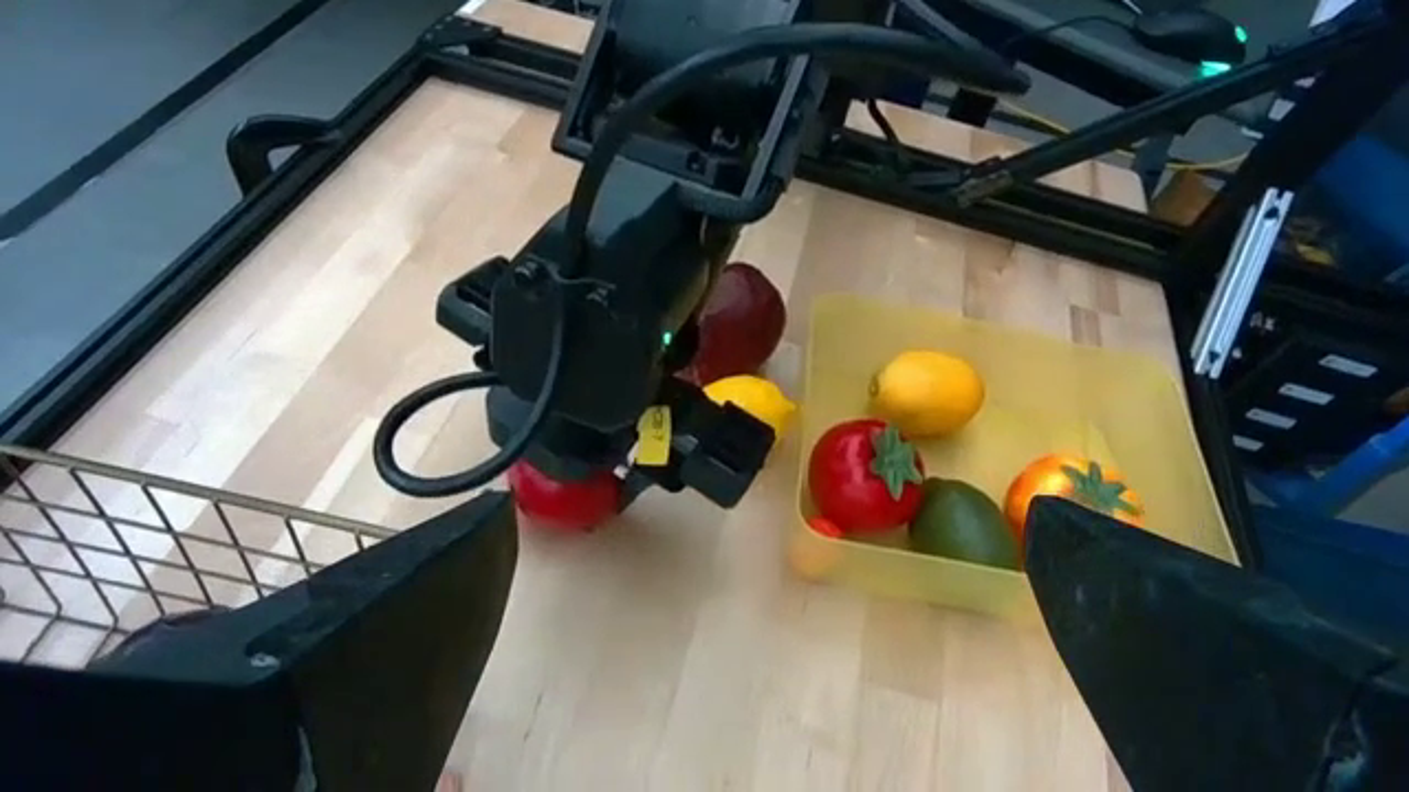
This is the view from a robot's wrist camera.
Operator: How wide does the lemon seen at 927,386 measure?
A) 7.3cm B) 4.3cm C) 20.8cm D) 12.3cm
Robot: A
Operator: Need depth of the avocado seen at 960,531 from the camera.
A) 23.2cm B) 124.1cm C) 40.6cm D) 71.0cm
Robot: C
